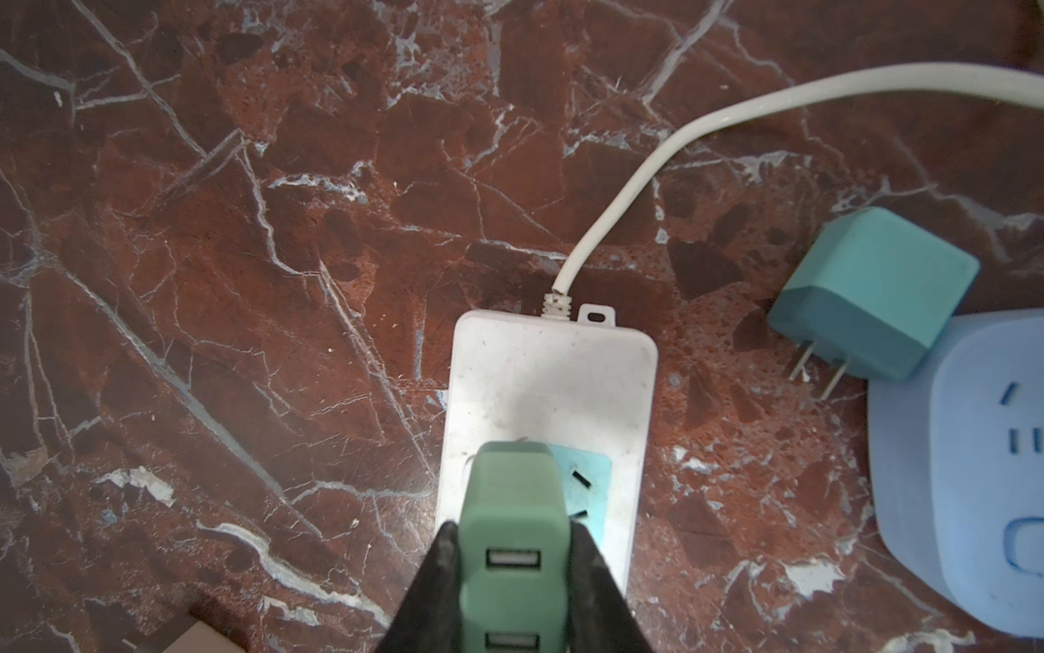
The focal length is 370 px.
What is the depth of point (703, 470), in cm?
16.1
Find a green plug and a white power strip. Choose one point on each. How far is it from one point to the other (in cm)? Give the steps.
Green plug: pixel (513, 536), depth ≈ 8.1 cm
White power strip: pixel (552, 382), depth ≈ 14.1 cm
Gap across the image ≈ 2.8 cm
Depth gap = 14.1 − 8.1 = 6.0 cm
Total distance = √(gap across the image² + depth gap²) = √(2.8² + 6.0²) = 6.6 cm
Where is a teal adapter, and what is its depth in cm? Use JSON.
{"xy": [875, 289], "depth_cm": 12.6}
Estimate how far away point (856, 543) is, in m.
0.152
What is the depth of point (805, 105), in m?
0.150
